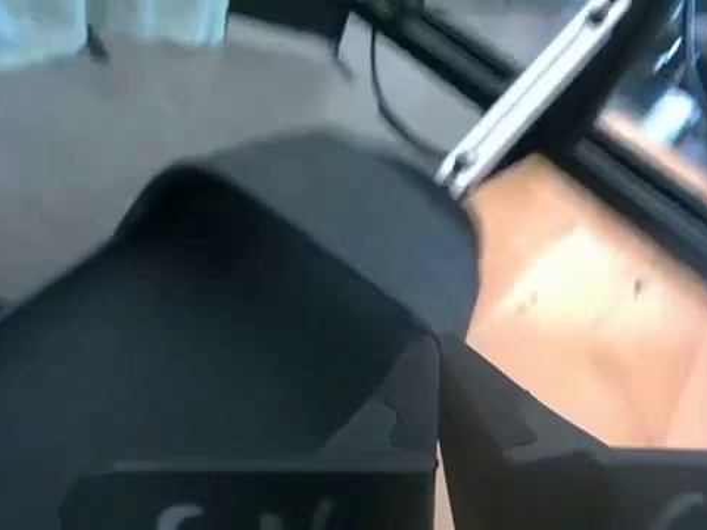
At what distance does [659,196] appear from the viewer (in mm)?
305

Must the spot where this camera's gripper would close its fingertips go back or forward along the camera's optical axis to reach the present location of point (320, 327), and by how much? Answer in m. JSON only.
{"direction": "forward", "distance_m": 0.063}

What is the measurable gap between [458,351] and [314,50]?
232.5 cm

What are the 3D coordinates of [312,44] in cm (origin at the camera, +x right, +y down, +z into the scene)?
(-18.4, -101.8, 223.5)

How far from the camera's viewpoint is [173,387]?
14.7cm

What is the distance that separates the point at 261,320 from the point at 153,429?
0.154ft

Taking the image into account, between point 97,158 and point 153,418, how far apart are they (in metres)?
1.414

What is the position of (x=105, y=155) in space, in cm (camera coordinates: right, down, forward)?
(-68.1, -30.3, 137.4)

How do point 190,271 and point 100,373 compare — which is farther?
point 190,271

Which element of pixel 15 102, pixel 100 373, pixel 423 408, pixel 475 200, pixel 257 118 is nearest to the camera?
pixel 423 408

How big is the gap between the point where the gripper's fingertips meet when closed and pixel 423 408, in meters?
0.040

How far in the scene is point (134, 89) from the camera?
161.6 cm

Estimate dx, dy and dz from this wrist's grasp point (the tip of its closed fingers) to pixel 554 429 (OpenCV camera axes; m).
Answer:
(0.007, 0.002, -0.046)

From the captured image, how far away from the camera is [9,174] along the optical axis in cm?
124.3

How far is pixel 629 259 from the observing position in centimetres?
27.2

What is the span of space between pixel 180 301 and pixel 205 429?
4.5 centimetres

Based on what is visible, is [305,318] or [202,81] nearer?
[305,318]

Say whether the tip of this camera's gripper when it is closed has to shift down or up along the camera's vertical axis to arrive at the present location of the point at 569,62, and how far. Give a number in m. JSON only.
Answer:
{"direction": "up", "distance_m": 0.134}

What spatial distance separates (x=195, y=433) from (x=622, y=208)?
0.289 meters

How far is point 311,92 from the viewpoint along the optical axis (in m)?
1.944

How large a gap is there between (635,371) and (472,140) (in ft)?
0.481

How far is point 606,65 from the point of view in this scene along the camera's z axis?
0.912 feet

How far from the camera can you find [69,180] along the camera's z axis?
4.196 feet

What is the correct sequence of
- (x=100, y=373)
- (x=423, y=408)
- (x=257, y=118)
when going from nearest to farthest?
(x=423, y=408) < (x=100, y=373) < (x=257, y=118)

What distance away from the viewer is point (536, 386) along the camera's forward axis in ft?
0.616

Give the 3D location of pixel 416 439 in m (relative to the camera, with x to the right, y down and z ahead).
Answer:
(0.008, 0.022, 0.060)

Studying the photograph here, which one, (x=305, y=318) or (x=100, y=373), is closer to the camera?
(x=100, y=373)
